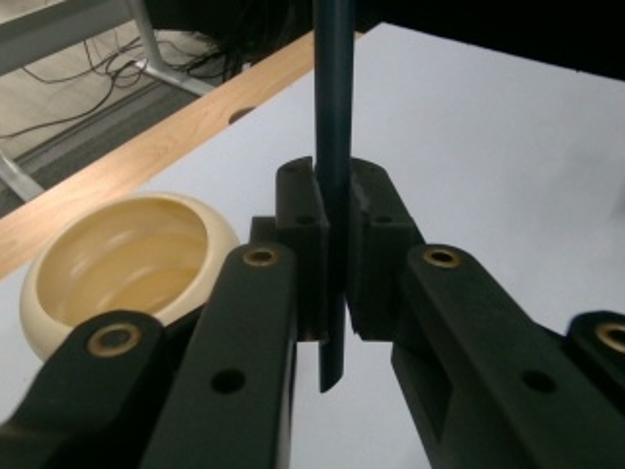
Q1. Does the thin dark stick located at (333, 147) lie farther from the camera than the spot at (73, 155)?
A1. no

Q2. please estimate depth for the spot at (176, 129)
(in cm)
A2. 47.1 cm from the camera.

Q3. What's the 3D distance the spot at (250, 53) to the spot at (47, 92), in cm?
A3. Around 94.3 cm.

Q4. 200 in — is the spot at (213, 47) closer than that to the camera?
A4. yes

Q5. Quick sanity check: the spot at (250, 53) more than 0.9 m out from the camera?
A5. yes

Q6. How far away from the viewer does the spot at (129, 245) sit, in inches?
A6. Close to 9.2 in.

